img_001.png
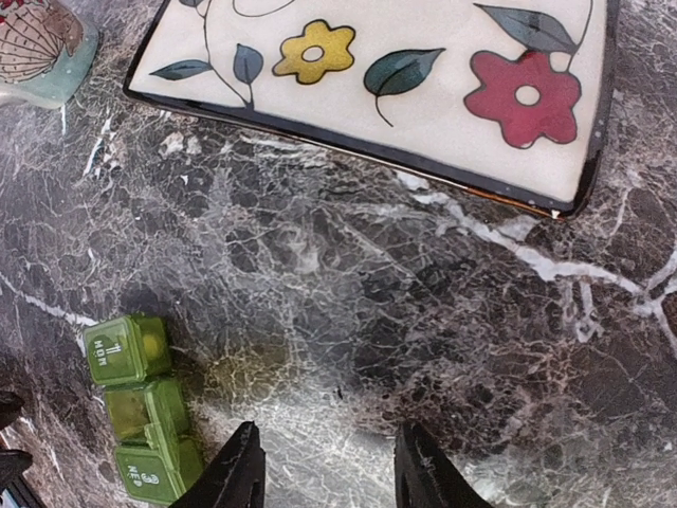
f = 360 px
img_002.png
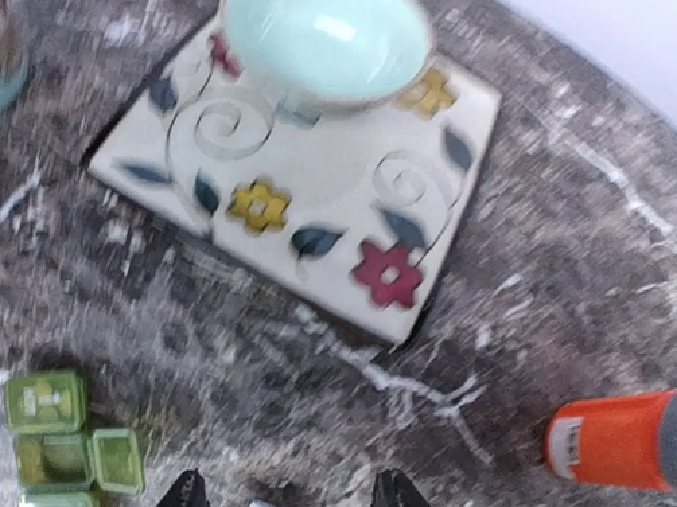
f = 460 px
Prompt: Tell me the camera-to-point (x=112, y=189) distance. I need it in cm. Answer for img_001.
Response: That's 17.4 cm.

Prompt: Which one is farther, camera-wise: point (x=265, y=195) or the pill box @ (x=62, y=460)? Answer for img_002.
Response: Point (x=265, y=195) is more distant.

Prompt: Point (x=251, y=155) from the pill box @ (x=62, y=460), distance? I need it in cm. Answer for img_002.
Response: I get 19.8 cm.

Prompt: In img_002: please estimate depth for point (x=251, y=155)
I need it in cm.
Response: Maybe 26.0 cm.

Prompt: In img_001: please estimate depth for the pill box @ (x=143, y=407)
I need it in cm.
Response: Somewhere near 13.4 cm.

